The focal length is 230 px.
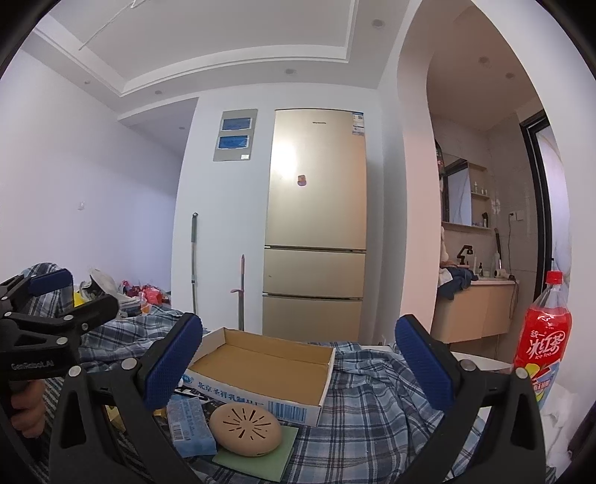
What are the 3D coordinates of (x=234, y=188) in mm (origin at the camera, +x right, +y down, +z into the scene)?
(-493, -467, 1708)

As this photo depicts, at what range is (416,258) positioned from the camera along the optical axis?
118.1 cm

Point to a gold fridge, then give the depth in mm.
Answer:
[317,231], 1150 mm

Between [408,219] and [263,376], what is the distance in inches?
45.57

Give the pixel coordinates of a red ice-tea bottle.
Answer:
[544,335]

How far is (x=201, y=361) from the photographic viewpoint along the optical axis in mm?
356

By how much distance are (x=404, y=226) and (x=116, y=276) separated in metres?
3.208

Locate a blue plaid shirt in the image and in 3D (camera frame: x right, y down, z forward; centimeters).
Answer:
(365, 406), at (10.0, 22.9, 26.5)

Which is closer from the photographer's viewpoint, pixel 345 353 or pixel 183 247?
pixel 345 353

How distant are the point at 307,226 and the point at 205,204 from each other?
1011mm

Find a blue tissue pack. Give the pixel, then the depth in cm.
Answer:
(190,424), 15.4 cm

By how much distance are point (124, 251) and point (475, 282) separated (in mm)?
3688

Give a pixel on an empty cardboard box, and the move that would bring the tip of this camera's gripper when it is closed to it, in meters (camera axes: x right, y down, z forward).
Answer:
[260,368], offset (-0.067, 0.179, 0.240)

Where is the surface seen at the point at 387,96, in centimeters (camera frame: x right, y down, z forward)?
(69.8, -116.5, 137.6)

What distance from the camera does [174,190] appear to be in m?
3.351

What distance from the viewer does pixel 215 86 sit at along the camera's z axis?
1709mm

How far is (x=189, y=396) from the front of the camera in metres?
0.222

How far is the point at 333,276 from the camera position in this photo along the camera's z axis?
1.140 m

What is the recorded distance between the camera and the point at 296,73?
1569 mm

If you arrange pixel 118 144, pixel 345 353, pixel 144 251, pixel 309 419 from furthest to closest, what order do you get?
1. pixel 144 251
2. pixel 118 144
3. pixel 345 353
4. pixel 309 419

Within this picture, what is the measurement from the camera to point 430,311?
1.169m

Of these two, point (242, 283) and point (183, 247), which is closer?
point (242, 283)
